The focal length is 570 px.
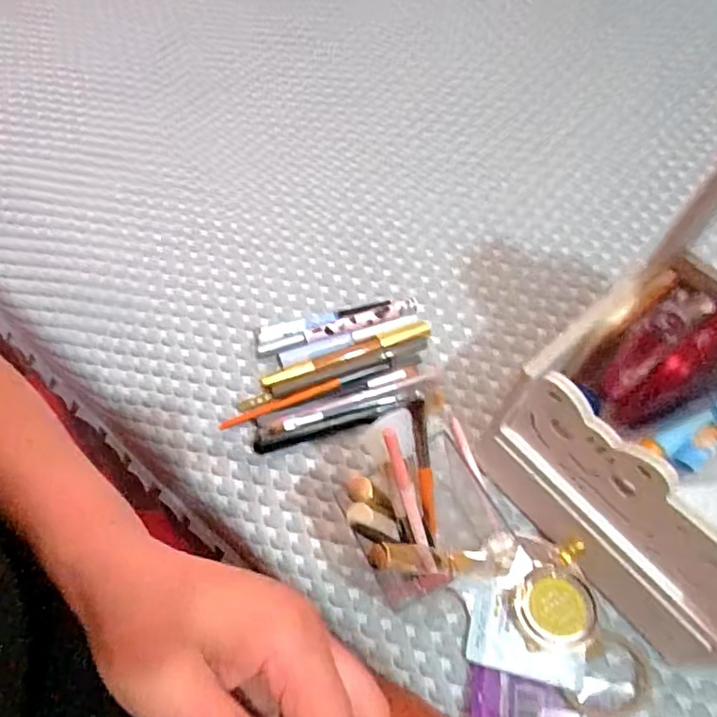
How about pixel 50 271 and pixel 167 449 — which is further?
pixel 50 271

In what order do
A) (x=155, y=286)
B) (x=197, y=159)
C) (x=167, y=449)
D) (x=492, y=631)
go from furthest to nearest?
(x=197, y=159)
(x=155, y=286)
(x=167, y=449)
(x=492, y=631)

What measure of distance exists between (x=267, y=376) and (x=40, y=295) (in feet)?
0.79

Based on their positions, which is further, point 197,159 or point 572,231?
point 197,159

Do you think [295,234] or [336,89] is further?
[336,89]

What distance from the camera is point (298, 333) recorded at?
45.0cm

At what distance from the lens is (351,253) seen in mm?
508

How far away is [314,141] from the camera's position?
58.8 centimetres

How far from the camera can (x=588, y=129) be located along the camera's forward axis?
0.60 m

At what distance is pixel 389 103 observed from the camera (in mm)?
617

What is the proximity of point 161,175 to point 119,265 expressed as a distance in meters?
0.13

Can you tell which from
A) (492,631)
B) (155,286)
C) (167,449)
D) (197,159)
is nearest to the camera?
(492,631)

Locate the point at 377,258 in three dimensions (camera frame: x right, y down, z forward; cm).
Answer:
(1.5, -8.7, 50.6)

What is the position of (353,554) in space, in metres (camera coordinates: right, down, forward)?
(-0.005, 0.138, 0.388)

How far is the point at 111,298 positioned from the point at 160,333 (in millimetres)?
60

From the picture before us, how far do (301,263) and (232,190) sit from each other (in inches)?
4.80

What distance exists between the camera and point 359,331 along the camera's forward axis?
0.45m

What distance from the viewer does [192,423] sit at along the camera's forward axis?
439 mm

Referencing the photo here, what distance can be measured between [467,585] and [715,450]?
0.17 metres

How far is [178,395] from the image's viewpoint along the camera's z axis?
45.2 cm

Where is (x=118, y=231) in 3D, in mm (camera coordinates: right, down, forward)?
(-226, -118, 526)

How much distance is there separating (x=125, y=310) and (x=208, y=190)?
6.10 inches

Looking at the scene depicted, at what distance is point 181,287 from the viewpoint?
0.49 m
